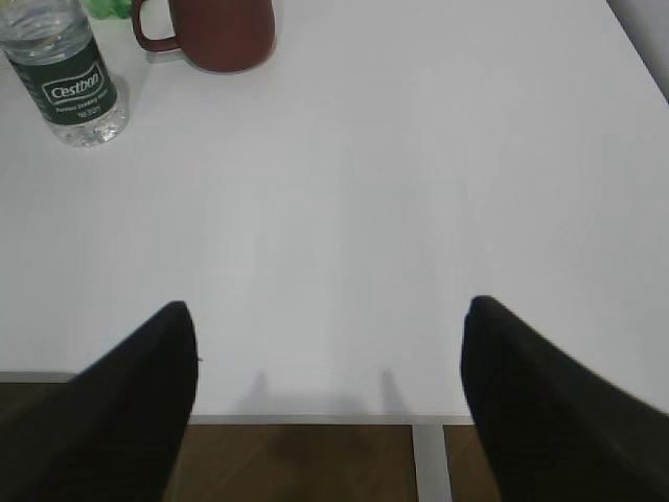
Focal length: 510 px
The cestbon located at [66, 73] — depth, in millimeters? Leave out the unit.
356

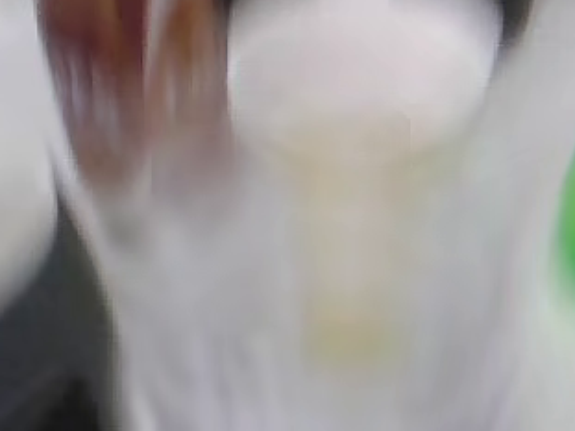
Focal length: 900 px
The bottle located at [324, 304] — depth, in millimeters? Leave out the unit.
318

